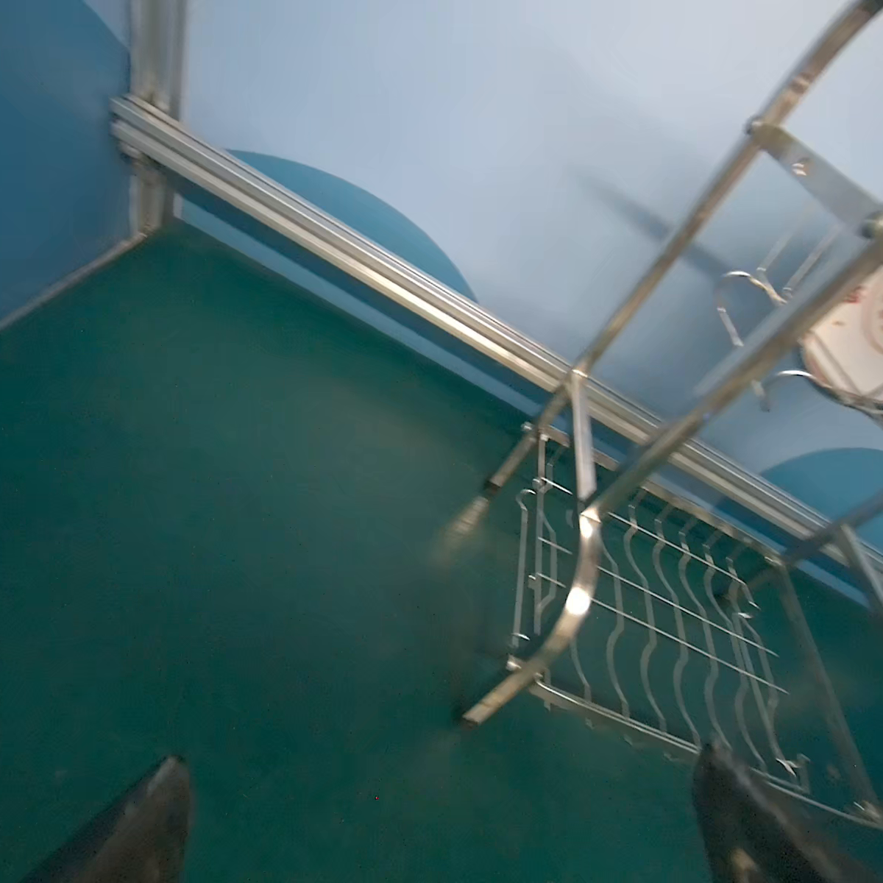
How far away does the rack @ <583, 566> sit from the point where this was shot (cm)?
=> 26.1 cm
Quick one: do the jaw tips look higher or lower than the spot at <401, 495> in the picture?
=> lower
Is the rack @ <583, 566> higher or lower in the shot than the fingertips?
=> higher
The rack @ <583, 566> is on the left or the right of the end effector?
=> right
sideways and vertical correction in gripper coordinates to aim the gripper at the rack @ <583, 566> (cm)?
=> right: 7.5 cm, down: 7.0 cm
